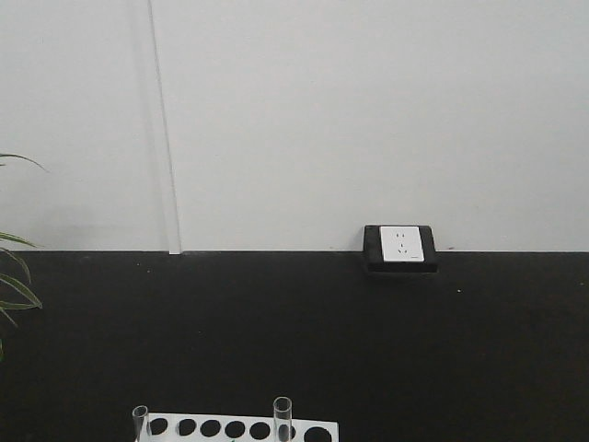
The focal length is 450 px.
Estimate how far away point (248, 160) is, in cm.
96.4
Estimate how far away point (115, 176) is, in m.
0.985
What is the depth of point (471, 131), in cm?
94.0
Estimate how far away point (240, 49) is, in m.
0.872
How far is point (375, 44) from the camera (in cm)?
86.7
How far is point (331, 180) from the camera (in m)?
0.982
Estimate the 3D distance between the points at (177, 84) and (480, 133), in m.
0.629
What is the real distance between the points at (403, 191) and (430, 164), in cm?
7.9
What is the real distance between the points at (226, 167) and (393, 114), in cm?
36.3
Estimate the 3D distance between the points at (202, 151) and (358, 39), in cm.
38.3
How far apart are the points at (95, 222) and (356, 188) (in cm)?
60.0
